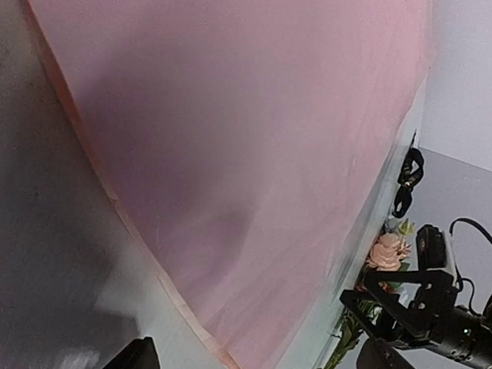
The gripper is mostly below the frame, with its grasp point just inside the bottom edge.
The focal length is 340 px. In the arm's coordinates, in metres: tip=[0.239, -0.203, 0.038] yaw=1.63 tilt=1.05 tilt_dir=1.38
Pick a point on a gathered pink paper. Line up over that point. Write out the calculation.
Gathered pink paper: pixel (236, 88)
Going straight down, the gripper lands at: (178, 307)
Gap right in the image ≈ 0.044 m
Gap up in the image ≈ 0.061 m
Image right, in the arm's axes = (cos(yaw), sin(yaw)) = (cos(1.63), sin(1.63)) = (-0.059, 0.998)
Image up, in the arm's axes = (-sin(yaw), cos(yaw)) = (-0.998, -0.059)
Move = gap right · image right + gap up · image up = 0.044 · (-0.059, 0.998) + 0.061 · (-0.998, -0.059) = (-0.063, 0.040) m
Target = tip + move = (0.239, -0.203) + (-0.063, 0.040) = (0.176, -0.163) m
Length of the move = √((-0.063)² + 0.040²) = 0.075 m
Lined up before moving (within 0.02 m)? 0.075 ≥ 0.02, so no
